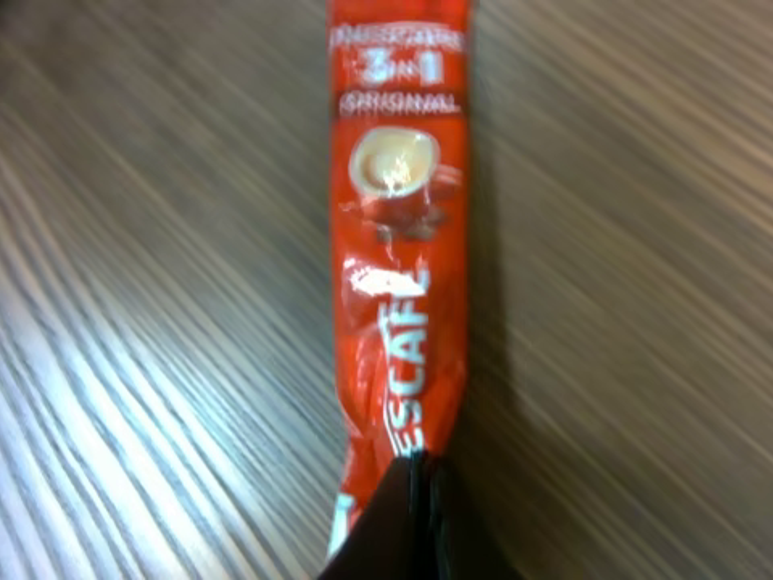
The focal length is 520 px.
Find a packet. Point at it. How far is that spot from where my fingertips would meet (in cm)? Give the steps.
Where the fingertips would meet: pixel (422, 480), depth ≈ 9.5 cm
Packet: pixel (398, 39), depth ≈ 11.8 cm
Forward = object depth - fingertip depth = 11.8 - 9.5 = 2.3 cm
Right of the fingertips ≈ -0.5 cm
Down from the fingertips ≈ -9.1 cm
Distance = sqrt(forward^2 + right^2 + down^2) = sqrt(2.3^2 + (-0.5)^2 + (-9.1)^2) = 9.4 cm
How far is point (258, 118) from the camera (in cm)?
13.8
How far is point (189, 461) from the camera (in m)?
0.12
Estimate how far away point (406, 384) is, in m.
0.10
